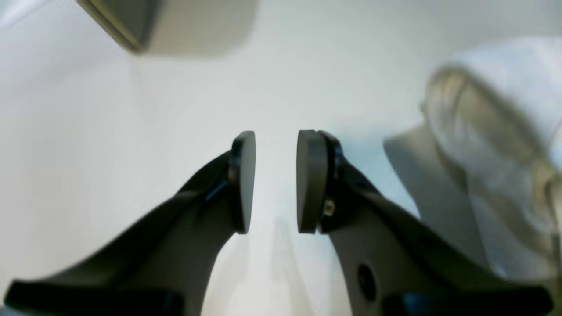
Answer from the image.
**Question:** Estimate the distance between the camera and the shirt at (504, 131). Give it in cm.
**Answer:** Approx. 18.4 cm

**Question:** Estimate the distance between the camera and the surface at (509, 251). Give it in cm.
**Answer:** Approx. 16.0 cm

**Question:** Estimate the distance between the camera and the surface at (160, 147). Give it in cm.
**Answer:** Approx. 25.5 cm

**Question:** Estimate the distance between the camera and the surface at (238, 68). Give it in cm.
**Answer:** Approx. 27.2 cm

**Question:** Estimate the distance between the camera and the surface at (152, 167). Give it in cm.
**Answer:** Approx. 24.8 cm

